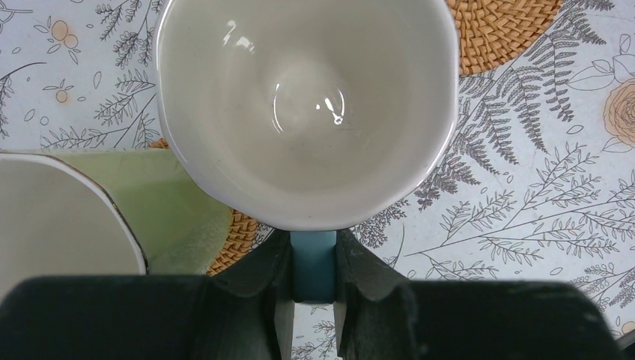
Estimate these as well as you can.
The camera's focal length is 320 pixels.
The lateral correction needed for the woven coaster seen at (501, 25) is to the right.
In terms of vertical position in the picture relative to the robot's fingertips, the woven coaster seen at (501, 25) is further up.
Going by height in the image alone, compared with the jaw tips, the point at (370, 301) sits lower.
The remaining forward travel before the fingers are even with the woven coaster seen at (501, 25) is 10.5 cm.
